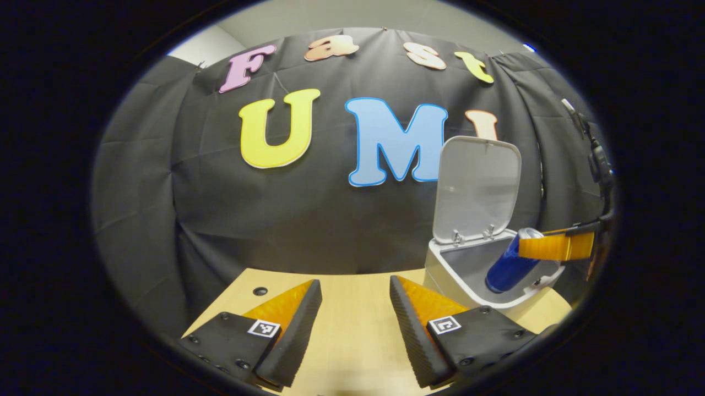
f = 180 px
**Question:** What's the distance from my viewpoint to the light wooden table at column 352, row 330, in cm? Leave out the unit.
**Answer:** 34.9

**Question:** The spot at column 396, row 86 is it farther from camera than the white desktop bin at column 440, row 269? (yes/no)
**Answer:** Yes

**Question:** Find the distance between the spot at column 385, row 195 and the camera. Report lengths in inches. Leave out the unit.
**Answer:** 22.7

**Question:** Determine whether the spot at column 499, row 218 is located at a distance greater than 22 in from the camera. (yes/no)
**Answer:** No

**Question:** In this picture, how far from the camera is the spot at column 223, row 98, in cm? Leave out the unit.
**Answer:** 50.0

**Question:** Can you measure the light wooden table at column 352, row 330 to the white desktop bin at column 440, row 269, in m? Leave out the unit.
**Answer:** 0.328

